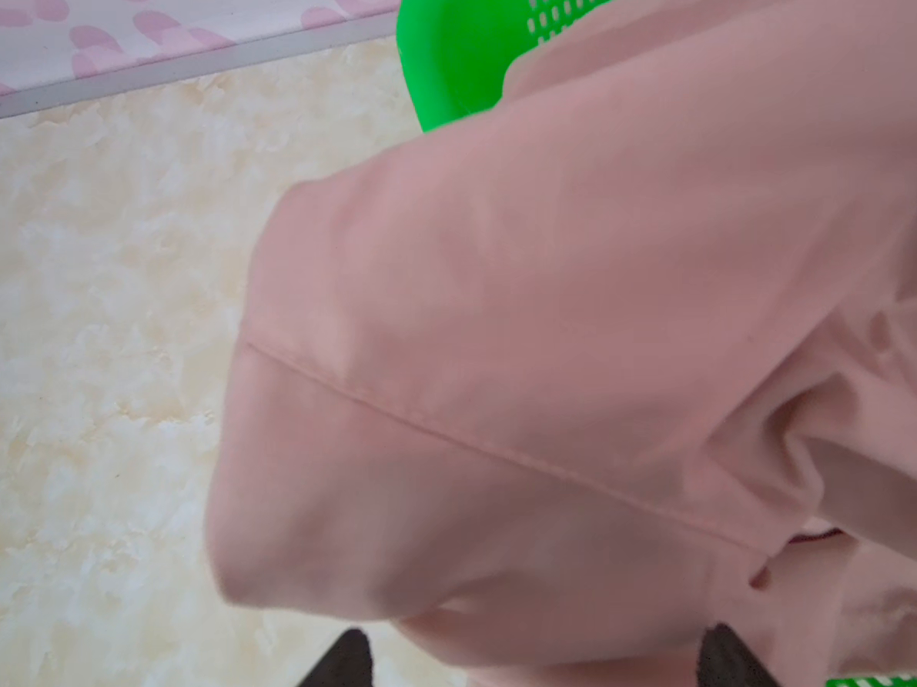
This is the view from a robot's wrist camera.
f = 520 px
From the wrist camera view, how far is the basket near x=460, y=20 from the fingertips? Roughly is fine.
10 in, roughly.
